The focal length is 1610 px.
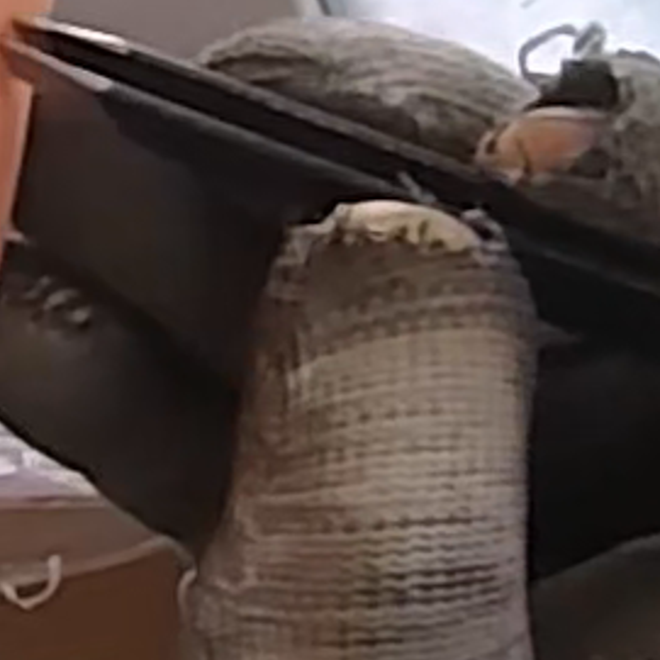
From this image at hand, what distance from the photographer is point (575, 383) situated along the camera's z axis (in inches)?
5.47

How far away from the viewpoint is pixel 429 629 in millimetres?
108

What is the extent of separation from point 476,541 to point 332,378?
1.5 cm

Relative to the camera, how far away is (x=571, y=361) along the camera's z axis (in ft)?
0.457

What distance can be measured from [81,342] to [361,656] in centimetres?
4.2

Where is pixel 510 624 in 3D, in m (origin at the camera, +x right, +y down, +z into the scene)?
(0.013, 0.021, 0.114)

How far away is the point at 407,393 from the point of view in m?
0.110

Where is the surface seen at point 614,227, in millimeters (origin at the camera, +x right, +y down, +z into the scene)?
(20, -7, 113)

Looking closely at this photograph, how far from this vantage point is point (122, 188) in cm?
12.9

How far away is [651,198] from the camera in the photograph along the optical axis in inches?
4.36

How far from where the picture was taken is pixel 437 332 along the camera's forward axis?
0.366ft

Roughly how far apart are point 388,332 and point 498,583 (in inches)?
0.75

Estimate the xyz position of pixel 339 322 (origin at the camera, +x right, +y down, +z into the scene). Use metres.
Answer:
(0.001, -0.001, 0.112)

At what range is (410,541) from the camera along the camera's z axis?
0.107 meters

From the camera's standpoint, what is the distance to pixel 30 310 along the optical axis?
5.25 inches
